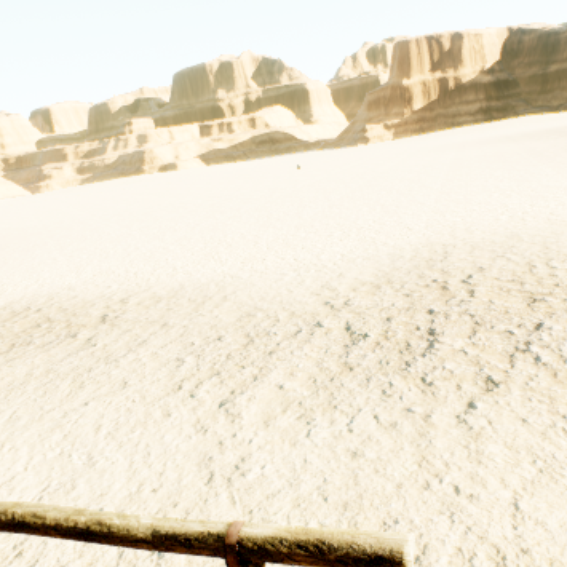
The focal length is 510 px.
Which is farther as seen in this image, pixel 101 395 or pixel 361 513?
pixel 101 395

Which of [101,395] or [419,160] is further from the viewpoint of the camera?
[419,160]

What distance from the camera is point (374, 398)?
424 centimetres

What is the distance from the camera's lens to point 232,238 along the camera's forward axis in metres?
14.1

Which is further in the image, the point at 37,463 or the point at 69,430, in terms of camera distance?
the point at 69,430

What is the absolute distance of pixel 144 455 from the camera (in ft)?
13.1

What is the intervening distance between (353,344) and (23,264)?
13.2 metres

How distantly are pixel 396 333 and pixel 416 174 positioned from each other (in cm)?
1974

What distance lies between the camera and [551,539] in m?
2.44

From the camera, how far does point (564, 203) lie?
11.4 meters

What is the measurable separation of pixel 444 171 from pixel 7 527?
23720 millimetres

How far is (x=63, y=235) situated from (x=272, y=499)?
21.0 metres

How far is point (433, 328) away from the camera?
18.2ft

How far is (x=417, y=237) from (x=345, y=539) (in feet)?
31.3

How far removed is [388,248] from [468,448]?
680cm

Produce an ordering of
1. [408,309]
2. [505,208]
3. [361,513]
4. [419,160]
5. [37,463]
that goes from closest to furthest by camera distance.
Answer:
[361,513], [37,463], [408,309], [505,208], [419,160]

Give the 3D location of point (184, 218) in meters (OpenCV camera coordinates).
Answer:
(-3.88, -2.48, 21.28)

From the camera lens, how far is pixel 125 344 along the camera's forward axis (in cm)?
682

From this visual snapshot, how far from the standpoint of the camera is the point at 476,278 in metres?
7.06

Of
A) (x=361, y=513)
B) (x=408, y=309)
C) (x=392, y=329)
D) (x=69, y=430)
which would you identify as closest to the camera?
(x=361, y=513)

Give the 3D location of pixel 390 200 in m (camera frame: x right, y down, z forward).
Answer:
(3.48, -2.58, 16.63)

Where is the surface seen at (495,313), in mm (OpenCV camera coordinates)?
(2424, 359, 5652)

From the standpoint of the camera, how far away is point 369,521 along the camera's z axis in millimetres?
2818
